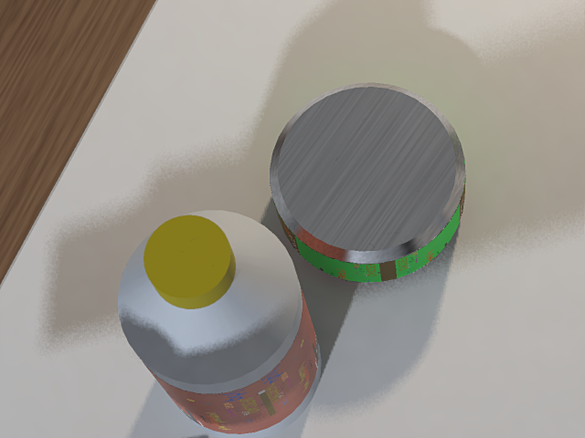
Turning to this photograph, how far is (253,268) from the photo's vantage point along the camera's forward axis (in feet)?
1.620

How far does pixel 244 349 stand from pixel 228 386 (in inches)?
0.78

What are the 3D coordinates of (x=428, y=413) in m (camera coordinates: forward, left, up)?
(0.592, -0.058, -0.083)

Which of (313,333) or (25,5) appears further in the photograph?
(25,5)

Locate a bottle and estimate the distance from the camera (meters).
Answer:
(222, 323), 0.487 meters

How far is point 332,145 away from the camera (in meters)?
0.602

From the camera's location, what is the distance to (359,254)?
0.584 metres

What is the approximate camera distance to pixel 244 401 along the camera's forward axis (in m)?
0.531

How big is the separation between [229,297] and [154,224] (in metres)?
0.159

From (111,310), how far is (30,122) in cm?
100.6

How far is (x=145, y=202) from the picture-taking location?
2.099 feet

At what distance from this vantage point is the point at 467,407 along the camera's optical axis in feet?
1.939

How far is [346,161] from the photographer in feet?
1.964

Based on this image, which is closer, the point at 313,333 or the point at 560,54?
the point at 313,333

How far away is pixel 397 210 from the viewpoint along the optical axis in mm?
588

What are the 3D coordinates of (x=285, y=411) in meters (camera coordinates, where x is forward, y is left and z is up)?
(0.574, 0.003, -0.080)

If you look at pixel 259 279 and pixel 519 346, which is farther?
pixel 519 346

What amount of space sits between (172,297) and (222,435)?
0.140 meters
